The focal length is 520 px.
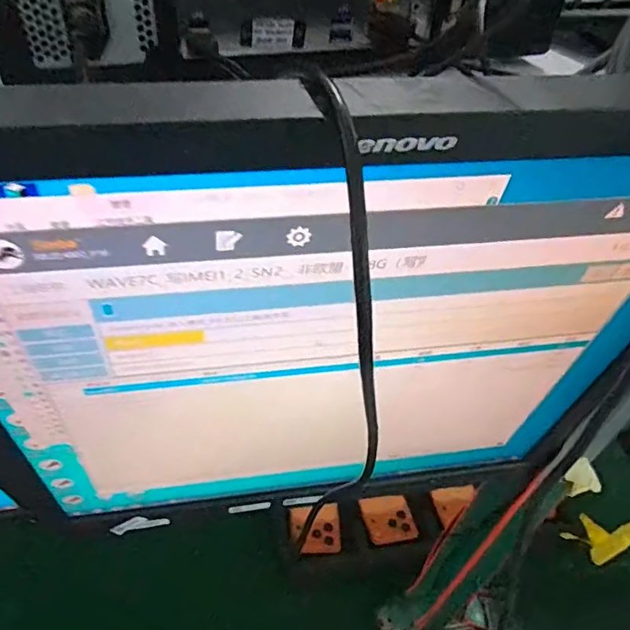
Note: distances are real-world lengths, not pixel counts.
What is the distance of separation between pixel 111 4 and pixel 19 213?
0.557 ft

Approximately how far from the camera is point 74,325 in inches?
8.07

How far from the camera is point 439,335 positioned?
0.265 metres

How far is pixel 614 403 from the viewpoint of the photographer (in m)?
0.369

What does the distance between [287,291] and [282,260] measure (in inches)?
0.72

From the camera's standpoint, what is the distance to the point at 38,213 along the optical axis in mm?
162

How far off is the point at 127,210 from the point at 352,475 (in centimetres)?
26.6

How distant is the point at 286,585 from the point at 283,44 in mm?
718

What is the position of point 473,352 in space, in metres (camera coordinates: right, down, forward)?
(0.082, 0.020, 0.282)

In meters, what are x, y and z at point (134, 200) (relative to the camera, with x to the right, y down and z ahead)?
(-0.060, -0.038, 0.167)

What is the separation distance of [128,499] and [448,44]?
1.209ft

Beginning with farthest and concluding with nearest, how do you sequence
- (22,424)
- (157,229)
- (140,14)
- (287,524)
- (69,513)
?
(287,524) → (69,513) → (140,14) → (22,424) → (157,229)

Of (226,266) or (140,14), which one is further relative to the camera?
(140,14)

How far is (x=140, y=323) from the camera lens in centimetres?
21.1

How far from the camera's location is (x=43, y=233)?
0.550 feet

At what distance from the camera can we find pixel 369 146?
165mm

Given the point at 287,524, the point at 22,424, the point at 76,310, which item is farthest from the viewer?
the point at 287,524

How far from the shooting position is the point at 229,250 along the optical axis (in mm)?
192

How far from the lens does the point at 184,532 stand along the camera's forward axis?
2.323ft

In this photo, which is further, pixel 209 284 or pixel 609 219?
pixel 609 219

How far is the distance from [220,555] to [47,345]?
0.616 metres

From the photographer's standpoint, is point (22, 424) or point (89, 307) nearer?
point (89, 307)

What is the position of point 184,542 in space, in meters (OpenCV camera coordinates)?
(-0.187, 0.321, 0.704)
